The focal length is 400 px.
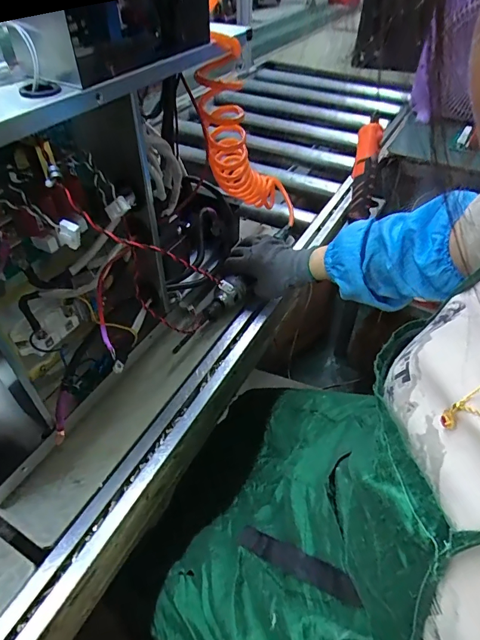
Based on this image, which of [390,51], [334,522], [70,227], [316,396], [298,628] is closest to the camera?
[70,227]

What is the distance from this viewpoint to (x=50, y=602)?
0.36 metres

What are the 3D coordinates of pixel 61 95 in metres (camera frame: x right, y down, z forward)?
(-0.133, -0.167, 0.300)

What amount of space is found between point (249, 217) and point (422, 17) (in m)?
1.21

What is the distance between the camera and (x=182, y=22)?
39.0cm

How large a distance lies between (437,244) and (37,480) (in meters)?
0.49

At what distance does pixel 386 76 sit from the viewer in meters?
1.39

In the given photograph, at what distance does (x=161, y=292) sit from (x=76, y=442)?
21.6 centimetres

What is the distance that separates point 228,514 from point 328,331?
0.94 m

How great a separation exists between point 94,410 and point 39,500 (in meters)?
0.11

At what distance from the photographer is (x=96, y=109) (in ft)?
1.09

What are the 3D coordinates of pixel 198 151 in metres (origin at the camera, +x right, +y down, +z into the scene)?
(-0.094, -0.384, 0.916)

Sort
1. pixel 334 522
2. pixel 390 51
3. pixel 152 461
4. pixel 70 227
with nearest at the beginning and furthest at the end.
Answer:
pixel 70 227, pixel 334 522, pixel 152 461, pixel 390 51

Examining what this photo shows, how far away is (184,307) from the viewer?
0.59 meters

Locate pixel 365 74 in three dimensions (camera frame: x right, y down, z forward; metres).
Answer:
(0.435, -0.853, 1.400)

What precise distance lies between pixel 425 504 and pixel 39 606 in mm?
350

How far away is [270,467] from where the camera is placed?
603 millimetres

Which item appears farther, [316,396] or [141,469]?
[316,396]

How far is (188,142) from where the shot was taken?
86.0 centimetres

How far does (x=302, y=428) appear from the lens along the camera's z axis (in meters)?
0.59

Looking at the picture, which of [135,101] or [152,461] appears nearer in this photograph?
[135,101]

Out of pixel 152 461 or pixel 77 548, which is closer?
pixel 77 548

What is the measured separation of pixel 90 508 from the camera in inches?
16.09
